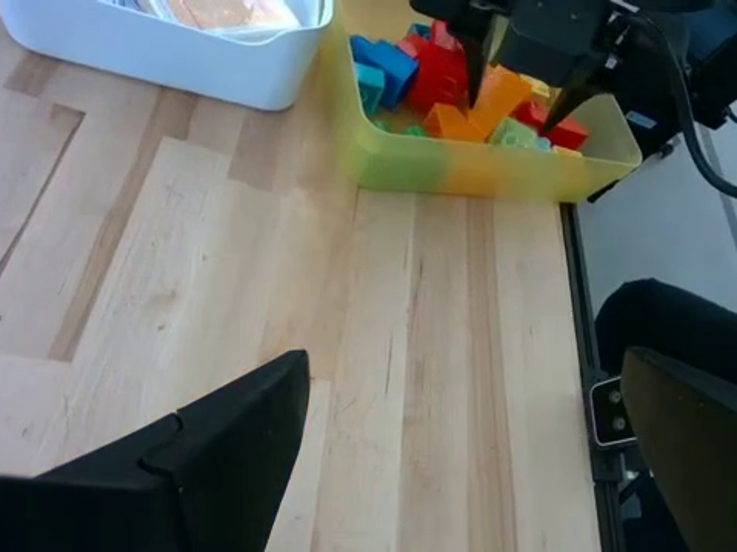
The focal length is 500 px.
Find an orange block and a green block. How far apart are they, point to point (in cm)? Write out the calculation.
Orange block: at (445, 123), depth ≈ 39.2 cm
Green block: at (517, 131), depth ≈ 40.7 cm
Gap across the image ≈ 6.0 cm
Depth gap = 40.7 - 39.2 = 1.5 cm
Straight-line distance = √(gap across the image² + depth gap²) = √(6.0² + 1.5²) = 6.2 cm
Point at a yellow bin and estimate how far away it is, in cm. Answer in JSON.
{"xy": [391, 162], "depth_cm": 34.2}
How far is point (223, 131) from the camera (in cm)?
34.1
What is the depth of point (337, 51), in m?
0.352
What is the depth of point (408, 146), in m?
0.328
